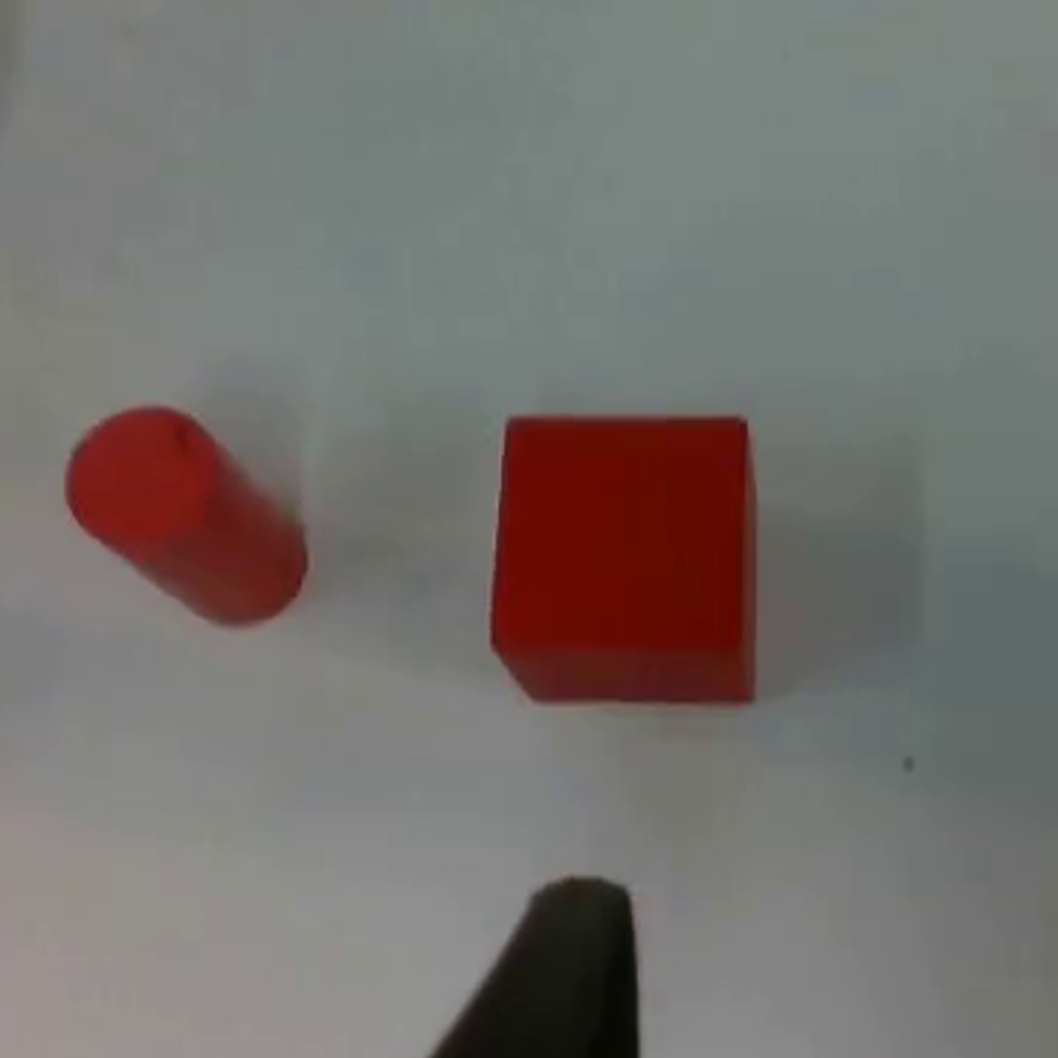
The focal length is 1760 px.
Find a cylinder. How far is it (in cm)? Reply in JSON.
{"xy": [181, 517], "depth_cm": 32.8}
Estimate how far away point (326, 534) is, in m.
0.388
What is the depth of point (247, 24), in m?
0.437
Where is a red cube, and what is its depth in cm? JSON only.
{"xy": [621, 560], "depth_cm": 32.6}
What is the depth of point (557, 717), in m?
0.370
